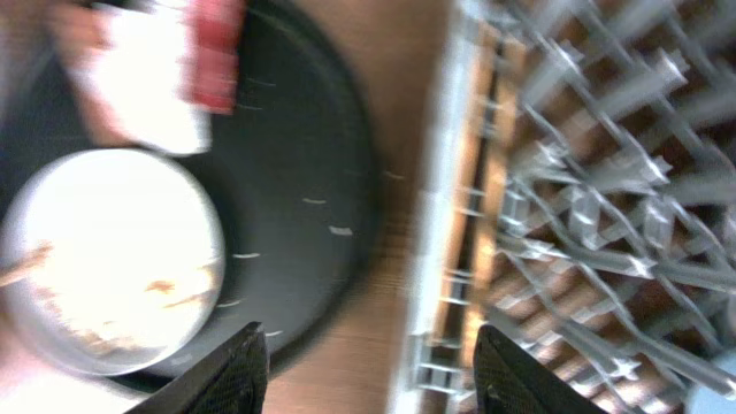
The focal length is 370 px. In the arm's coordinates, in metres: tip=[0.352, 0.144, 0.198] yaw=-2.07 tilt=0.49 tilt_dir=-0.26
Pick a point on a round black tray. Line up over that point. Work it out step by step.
Round black tray: pixel (288, 170)
Where the gripper would land: (399, 259)
Error right in the picture ≈ -0.094 m
Error up in the picture ≈ 0.074 m
Picture right, in the arm's axes = (cos(yaw), sin(yaw)) = (cos(-2.07), sin(-2.07)) = (-0.479, -0.878)
Picture up, in the arm's axes = (-sin(yaw), cos(yaw)) = (0.878, -0.479)
Move = error right × picture right + error up × picture up = -0.094 × (-0.479, -0.878) + 0.074 × (0.878, -0.479) = (0.110, 0.047) m
Goal = tip + move = (0.352, 0.144) + (0.110, 0.047) = (0.462, 0.191) m
Length of the move = √(0.110² + 0.047²) = 0.120 m
Already lined up (within 0.02 m)? 0.120 ≥ 0.02, so no
